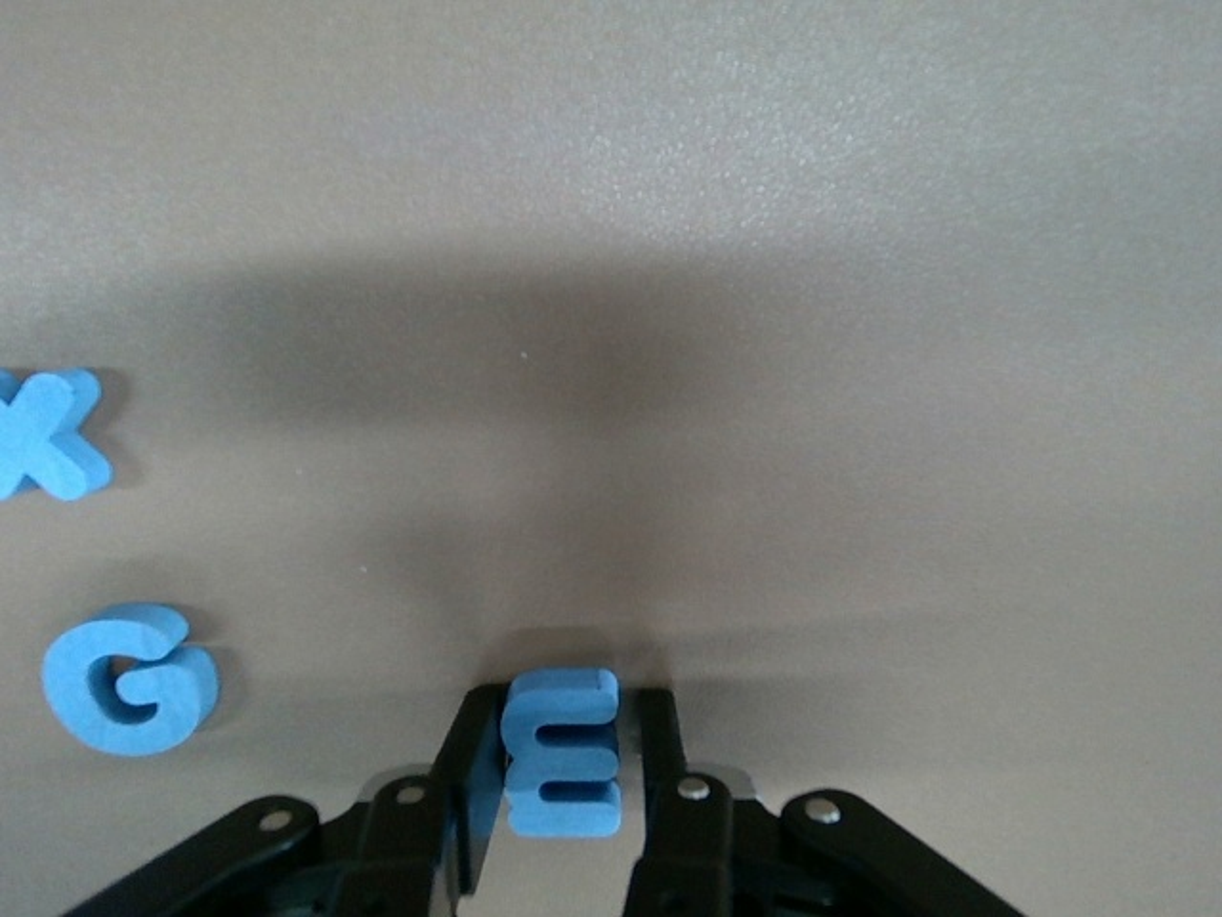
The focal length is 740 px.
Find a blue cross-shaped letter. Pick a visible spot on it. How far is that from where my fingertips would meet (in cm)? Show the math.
Where the fingertips would meet: at (566, 730), depth ≈ 16.4 cm
Blue cross-shaped letter: at (44, 453), depth ≈ 13.5 cm
Ahead = object depth − fingertip depth = 13.5 − 16.4 = -2.9 cm
Right of the fingertips ≈ -9.4 cm
Down from the fingertips ≈ -6.1 cm
Total distance = √(ahead² + right² + down²) = √((-2.9)² + (-9.4)² + (-6.1)²) = 11.6 cm
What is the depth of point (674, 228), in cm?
12.8
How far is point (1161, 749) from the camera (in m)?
0.155
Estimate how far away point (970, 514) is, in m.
0.141
